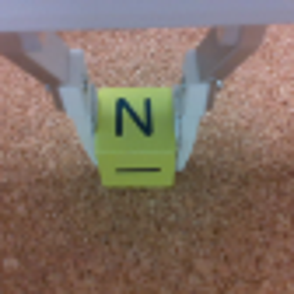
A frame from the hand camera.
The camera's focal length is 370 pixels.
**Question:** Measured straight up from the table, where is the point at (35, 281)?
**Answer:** It's 0.000 meters up.

